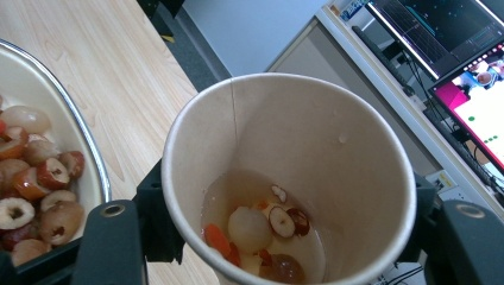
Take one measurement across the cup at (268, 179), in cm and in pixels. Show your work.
Real size ~ 6.7 cm
Endpoints: (162, 179), (413, 179)
Size in the image = 413 - 162 = 251 px
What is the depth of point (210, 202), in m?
0.110
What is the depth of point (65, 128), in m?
0.141
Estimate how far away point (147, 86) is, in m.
0.376
